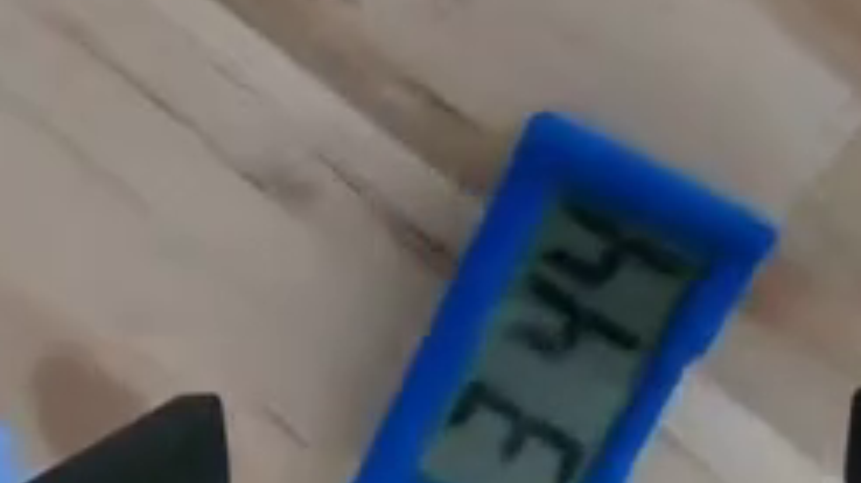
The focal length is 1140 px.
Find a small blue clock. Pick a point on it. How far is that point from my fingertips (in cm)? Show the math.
Where the fingertips would meet: pixel (560, 430), depth ≈ 10.9 cm
Small blue clock: pixel (561, 369), depth ≈ 15.4 cm
Forward = object depth - fingertip depth = 15.4 - 10.9 = 4.5 cm
Right of the fingertips ≈ 0.5 cm
Down from the fingertips ≈ -0.1 cm
Distance = √(forward² + right² + down²) = √(4.5² + 0.5² + (-0.1)²) = 4.5 cm
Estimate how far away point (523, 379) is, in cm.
15.4
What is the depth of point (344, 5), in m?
0.160
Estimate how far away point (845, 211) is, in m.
0.156
